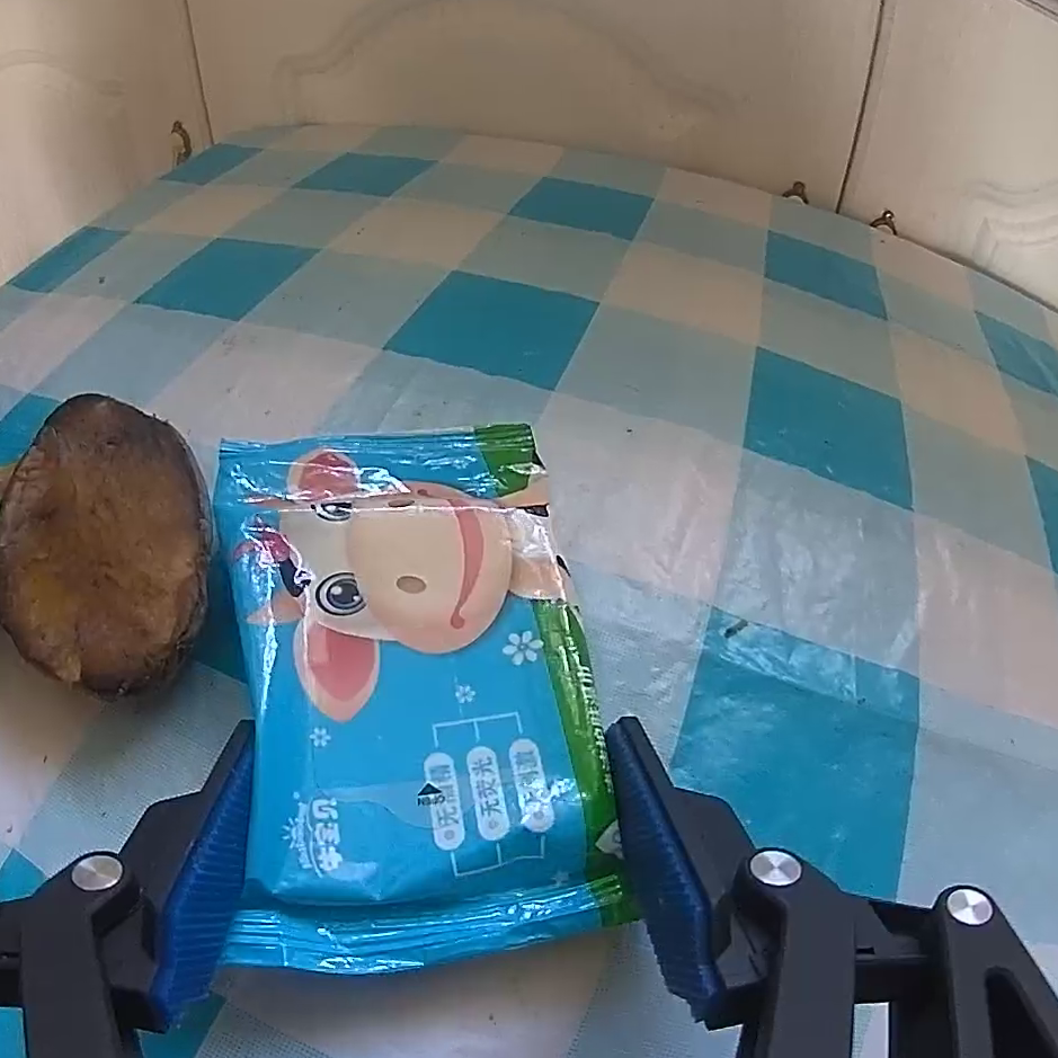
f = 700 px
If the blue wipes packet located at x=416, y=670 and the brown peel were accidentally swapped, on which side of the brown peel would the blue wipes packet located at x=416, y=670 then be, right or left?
Left.
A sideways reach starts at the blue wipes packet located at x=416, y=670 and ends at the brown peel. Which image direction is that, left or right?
Left.
